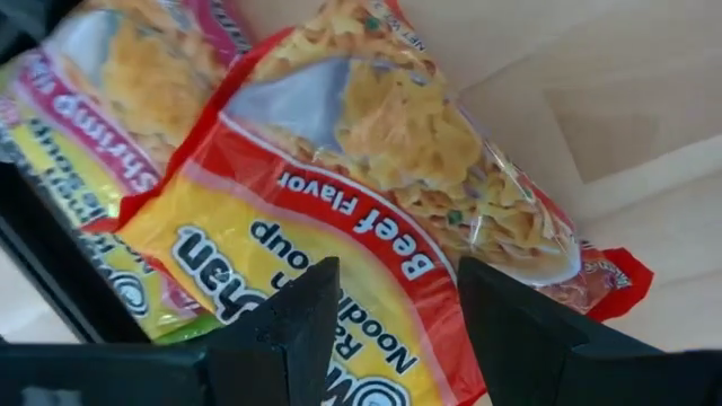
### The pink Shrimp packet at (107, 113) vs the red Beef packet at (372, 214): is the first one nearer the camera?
no

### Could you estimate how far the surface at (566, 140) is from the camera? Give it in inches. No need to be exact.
5 in

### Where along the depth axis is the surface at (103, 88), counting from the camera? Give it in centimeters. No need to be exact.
13 cm

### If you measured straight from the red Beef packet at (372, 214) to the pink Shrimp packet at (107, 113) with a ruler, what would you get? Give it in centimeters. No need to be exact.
10 cm

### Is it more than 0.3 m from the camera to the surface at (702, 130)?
no

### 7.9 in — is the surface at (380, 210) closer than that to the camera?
yes

